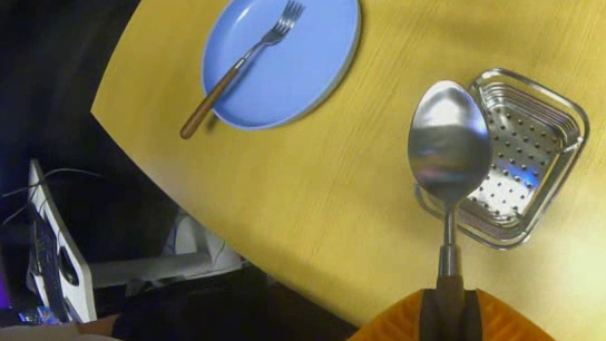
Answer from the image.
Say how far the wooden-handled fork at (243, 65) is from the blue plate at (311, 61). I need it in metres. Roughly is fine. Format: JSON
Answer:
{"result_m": 0.10}
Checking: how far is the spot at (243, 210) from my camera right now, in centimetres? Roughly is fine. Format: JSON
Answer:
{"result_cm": 41}
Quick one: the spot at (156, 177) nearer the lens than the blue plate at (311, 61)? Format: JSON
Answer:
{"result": false}
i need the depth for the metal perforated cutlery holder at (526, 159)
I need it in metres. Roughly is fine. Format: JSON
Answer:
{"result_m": 0.24}
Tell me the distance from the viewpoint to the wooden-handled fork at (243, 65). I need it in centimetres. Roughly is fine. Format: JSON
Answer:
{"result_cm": 41}
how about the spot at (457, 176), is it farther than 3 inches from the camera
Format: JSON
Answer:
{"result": true}
